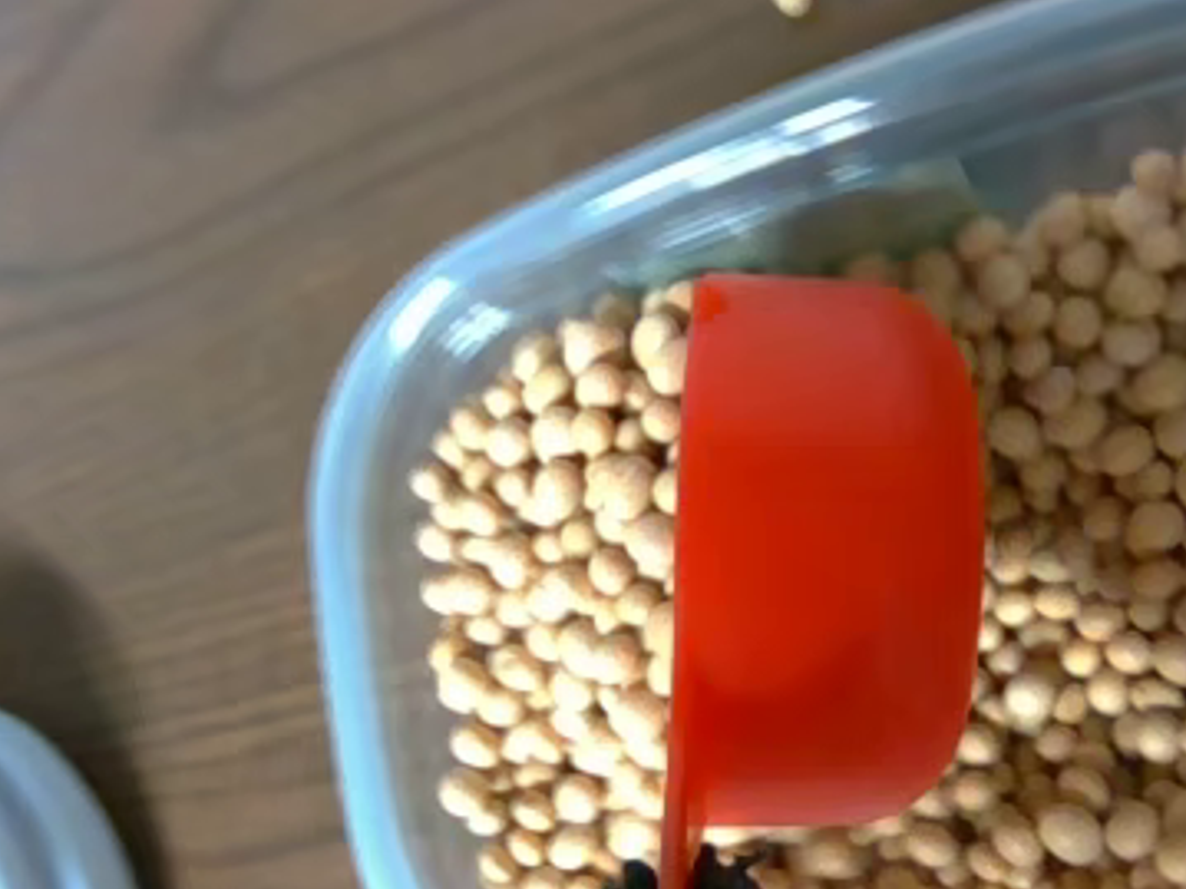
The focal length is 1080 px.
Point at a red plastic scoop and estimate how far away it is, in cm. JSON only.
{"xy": [834, 454], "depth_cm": 9.5}
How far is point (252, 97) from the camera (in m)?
0.263
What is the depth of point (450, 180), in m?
0.235
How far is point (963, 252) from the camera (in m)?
0.137
